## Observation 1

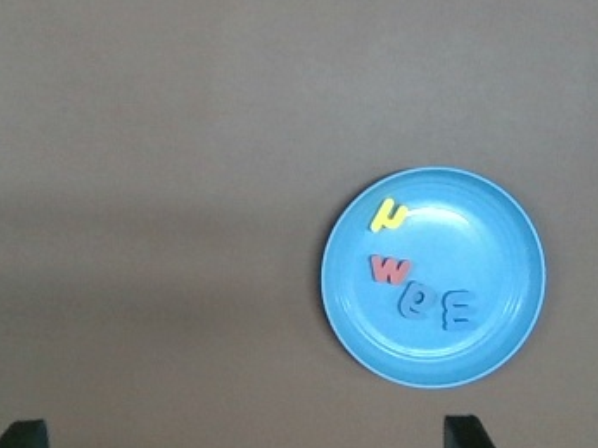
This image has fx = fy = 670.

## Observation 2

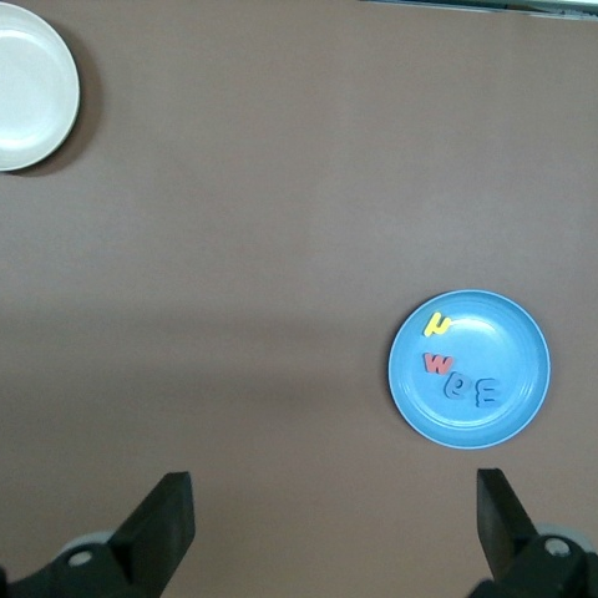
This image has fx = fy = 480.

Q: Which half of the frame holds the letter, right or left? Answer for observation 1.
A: right
